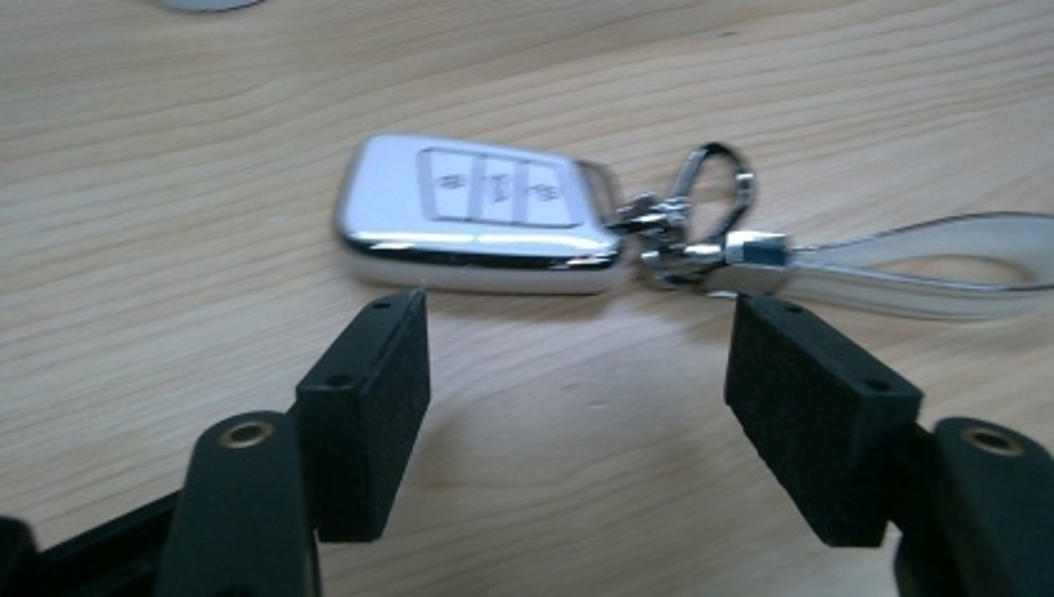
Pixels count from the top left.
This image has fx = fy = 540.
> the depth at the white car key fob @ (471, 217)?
~12.2 cm.
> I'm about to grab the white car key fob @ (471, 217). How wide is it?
~3.6 cm.
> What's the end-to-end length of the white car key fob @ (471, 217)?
~6.1 cm.
